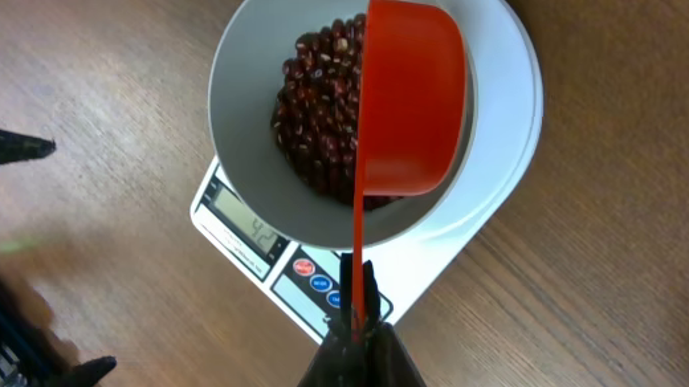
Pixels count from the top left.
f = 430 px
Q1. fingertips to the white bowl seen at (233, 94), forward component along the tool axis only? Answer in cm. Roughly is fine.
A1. 13 cm

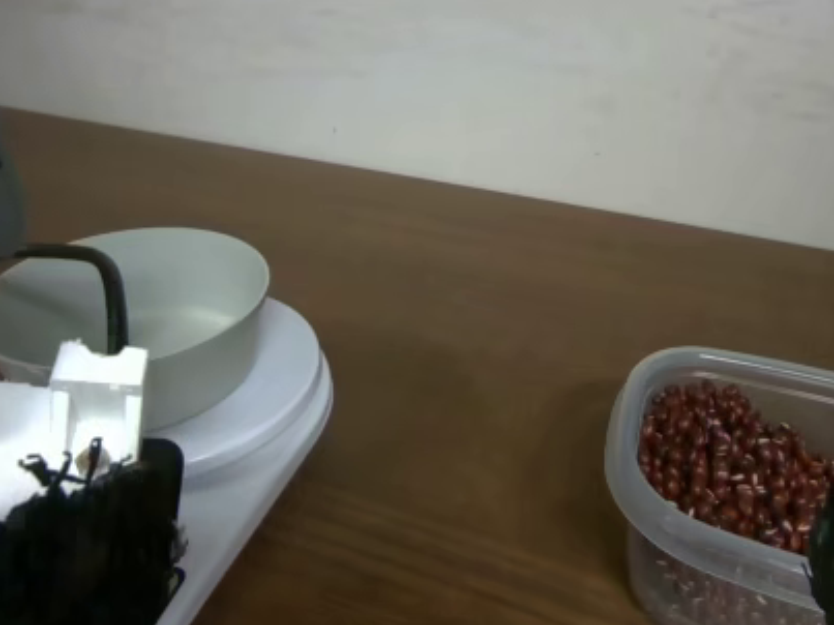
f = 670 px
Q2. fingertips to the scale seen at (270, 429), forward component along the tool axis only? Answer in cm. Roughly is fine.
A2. 17 cm

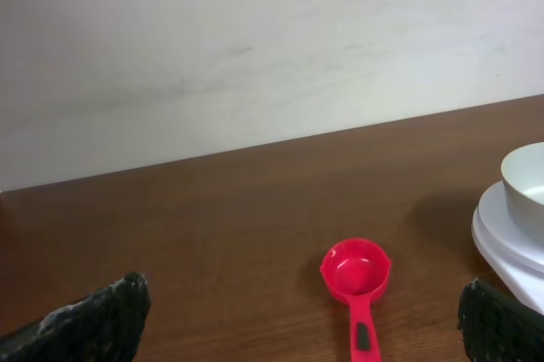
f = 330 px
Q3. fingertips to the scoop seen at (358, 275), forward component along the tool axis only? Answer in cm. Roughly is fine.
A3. 16 cm

